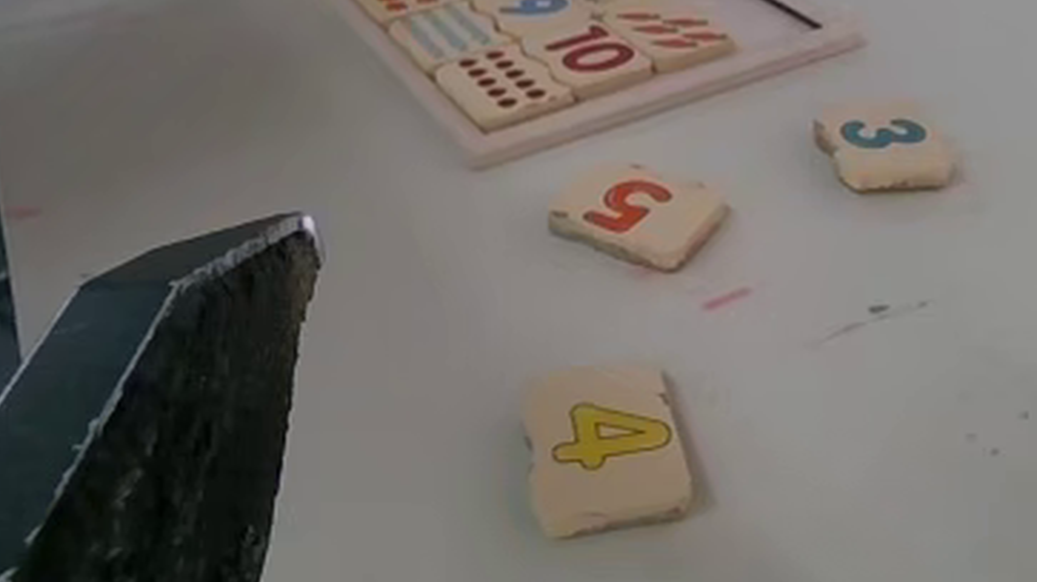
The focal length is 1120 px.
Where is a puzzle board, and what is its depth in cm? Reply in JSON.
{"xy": [527, 4], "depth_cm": 34.9}
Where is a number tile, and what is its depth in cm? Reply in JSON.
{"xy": [884, 146], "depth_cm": 27.1}
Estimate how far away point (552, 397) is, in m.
0.206
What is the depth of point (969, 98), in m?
0.298
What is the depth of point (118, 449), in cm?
6.3
